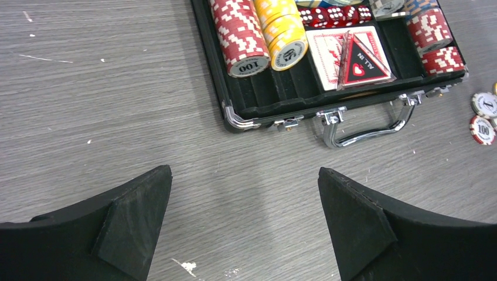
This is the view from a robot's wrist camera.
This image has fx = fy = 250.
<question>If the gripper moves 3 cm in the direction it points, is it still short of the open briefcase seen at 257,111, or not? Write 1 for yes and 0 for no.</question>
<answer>1</answer>
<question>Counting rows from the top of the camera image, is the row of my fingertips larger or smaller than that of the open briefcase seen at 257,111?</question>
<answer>larger</answer>
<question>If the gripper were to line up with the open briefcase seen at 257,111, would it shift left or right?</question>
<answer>right</answer>
